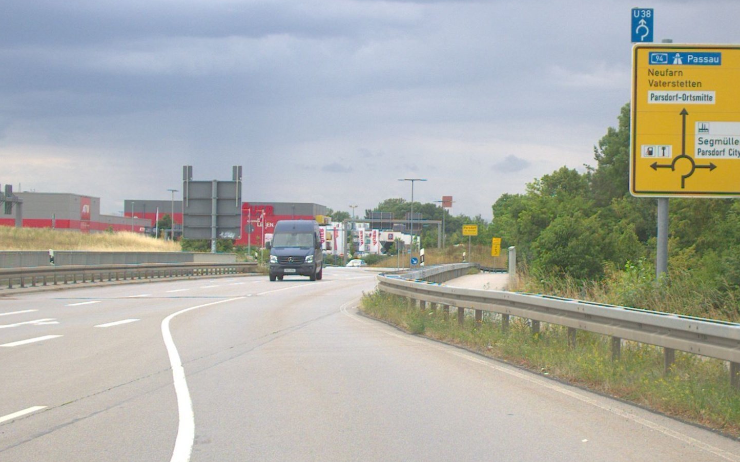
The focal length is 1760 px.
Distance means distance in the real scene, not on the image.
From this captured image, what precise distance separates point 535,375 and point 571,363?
0.73 meters

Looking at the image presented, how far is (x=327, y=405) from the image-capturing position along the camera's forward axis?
15.9 metres

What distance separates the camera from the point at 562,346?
75.6 ft

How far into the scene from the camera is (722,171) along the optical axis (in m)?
32.0

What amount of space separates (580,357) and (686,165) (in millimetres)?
12952

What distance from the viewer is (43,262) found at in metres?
59.5

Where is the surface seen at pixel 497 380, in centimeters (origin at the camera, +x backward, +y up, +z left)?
(-1879, -159, -137)

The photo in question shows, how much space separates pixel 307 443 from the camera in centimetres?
1308

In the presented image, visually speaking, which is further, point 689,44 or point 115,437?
point 689,44

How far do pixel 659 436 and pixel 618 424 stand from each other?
96 cm

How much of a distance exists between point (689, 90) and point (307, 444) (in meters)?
20.6

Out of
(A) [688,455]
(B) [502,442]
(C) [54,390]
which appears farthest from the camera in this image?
(C) [54,390]

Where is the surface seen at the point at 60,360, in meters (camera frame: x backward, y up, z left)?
(-22.06, -1.62, 3.88)

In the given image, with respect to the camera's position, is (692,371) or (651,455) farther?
(692,371)

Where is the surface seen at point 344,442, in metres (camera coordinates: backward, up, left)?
(-13.08, -1.57, 0.19)

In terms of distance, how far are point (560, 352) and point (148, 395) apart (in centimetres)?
601

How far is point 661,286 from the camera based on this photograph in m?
31.2

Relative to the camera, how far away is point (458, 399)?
1658 cm

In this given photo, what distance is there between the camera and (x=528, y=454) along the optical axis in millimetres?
12410

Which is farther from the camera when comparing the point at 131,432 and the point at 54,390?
the point at 54,390

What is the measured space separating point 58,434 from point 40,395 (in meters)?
3.62

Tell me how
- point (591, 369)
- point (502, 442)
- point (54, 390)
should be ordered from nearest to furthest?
1. point (502, 442)
2. point (54, 390)
3. point (591, 369)

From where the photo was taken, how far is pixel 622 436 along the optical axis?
13527mm
